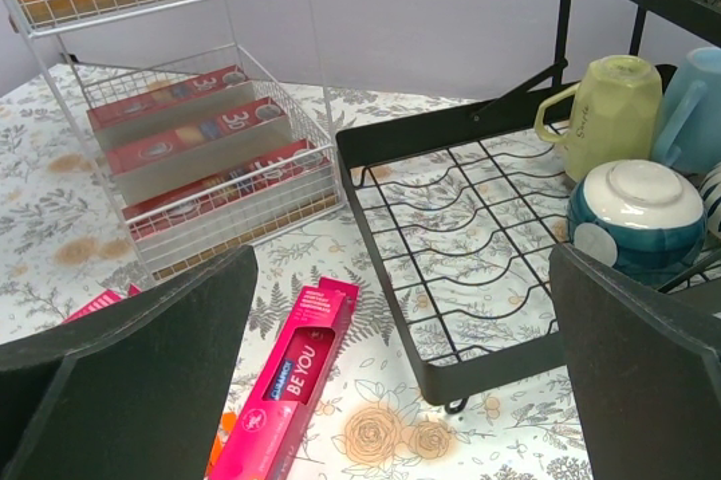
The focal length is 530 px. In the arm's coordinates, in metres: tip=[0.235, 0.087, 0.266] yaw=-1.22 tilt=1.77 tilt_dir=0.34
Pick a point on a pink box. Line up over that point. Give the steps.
Pink box: pixel (253, 464)
Spot straight below the gripper: below the image
Gap right in the image: about -0.108 m
Gap up in the image: about 0.040 m
Image right, in the arm's axes = (cos(yaw), sin(yaw)) = (cos(-1.22), sin(-1.22)) = (0.344, -0.939)
Image up, in the arm's axes = (-sin(yaw), cos(yaw)) = (0.939, 0.344)
Move = gap right * image right + gap up * image up = -0.108 * (0.344, -0.939) + 0.040 * (0.939, 0.344) = (0.000, 0.115) m
New position = tip + move = (0.235, 0.087) + (0.000, 0.115) = (0.235, 0.202) m
Length of the move = sqrt(0.000^2 + 0.115^2) = 0.115 m
Lined up before moving (within 0.02 m)? 0.115 >= 0.02, so no
